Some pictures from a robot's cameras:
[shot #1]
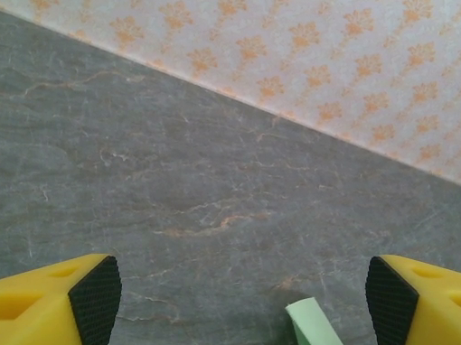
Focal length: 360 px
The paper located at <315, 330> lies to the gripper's right.
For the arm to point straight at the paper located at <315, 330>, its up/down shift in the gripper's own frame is 0.315 metres down.
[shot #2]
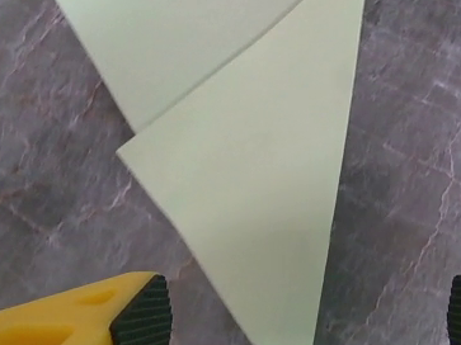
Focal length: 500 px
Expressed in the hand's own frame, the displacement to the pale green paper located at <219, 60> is 0.029 metres to the left, 0.016 metres up and 0.085 metres forward.
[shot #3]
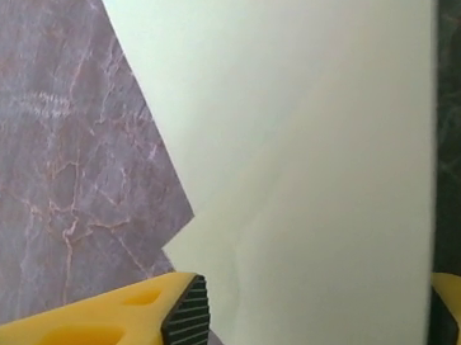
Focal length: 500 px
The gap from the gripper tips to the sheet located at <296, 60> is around 0.050 metres.
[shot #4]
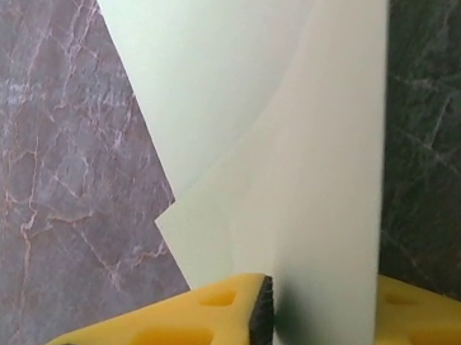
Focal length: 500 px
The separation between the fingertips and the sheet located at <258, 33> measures 0.054 metres.
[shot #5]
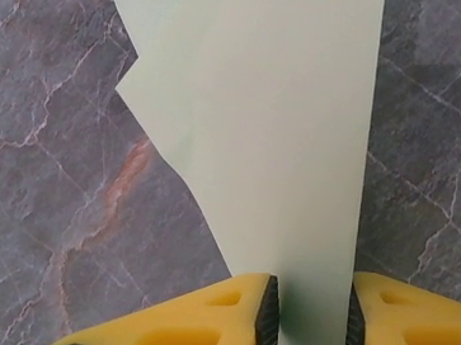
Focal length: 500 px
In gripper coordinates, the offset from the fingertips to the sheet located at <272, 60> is 0.009 metres to the left, 0.032 metres up and 0.040 metres forward.
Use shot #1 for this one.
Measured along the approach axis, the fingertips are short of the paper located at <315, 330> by 0.212 metres.
